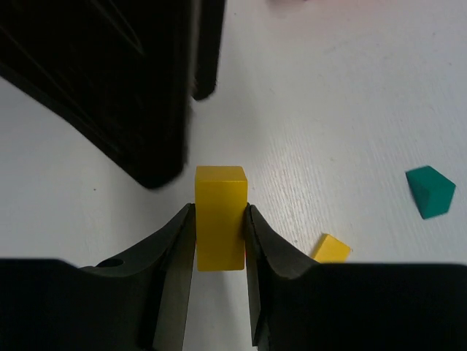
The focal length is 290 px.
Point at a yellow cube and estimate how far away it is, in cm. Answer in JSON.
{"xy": [221, 186], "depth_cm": 13.2}
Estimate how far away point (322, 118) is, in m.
0.294
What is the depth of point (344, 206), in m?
0.278
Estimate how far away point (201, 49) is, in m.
0.141
